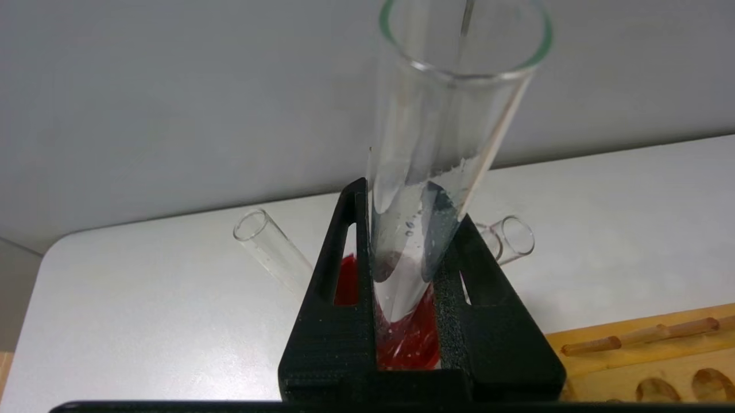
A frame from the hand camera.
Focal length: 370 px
### Less than 700 mm between the lens and the spot at pixel (x=474, y=211)?
Yes.

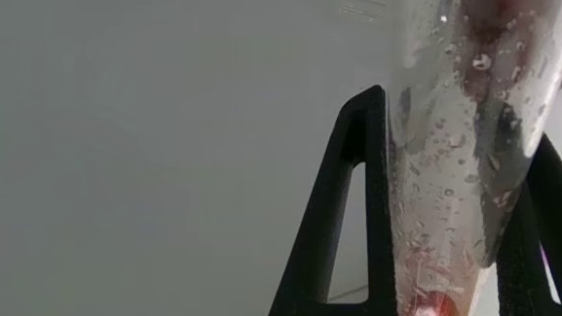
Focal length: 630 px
### Less than 1000 mm between the lens and the spot at pixel (x=370, y=67)?
Yes.

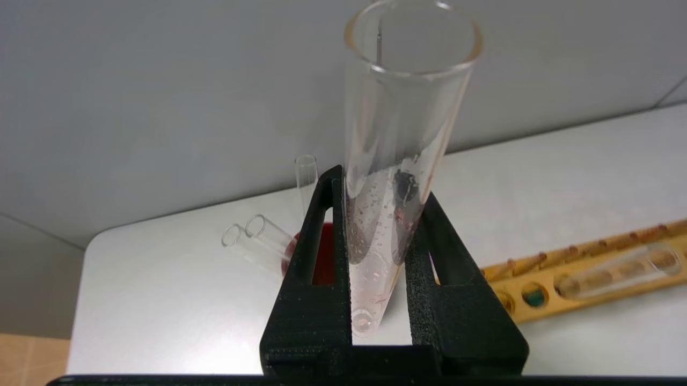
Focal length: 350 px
### Less than 900 mm between the lens and the spot at pixel (x=613, y=80)?
Yes.

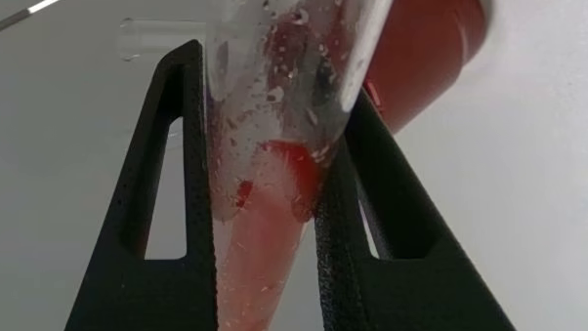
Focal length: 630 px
### Less than 200 mm between the lens and the spot at pixel (x=463, y=91)?
No.

